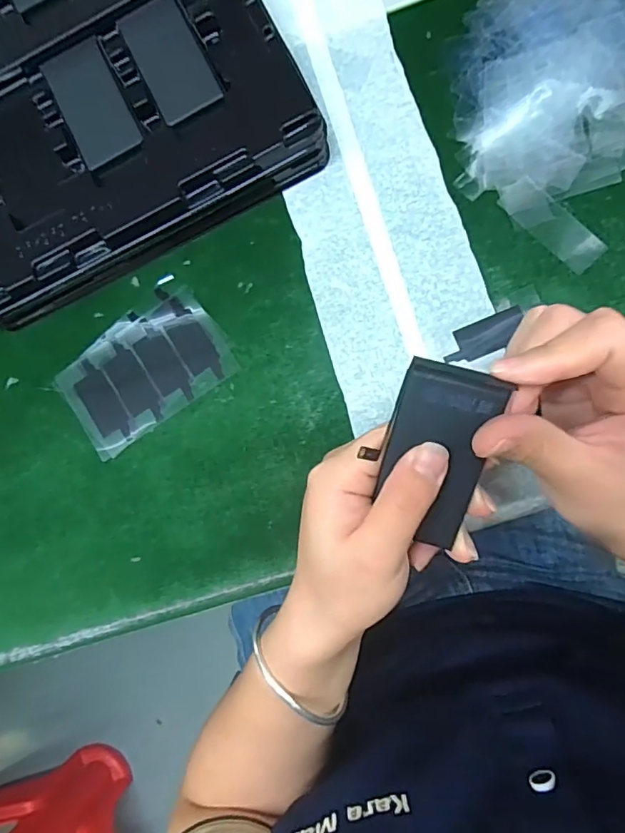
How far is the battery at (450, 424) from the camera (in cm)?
21.0
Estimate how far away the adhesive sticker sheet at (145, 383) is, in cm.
30.0
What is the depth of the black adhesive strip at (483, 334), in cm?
28.0
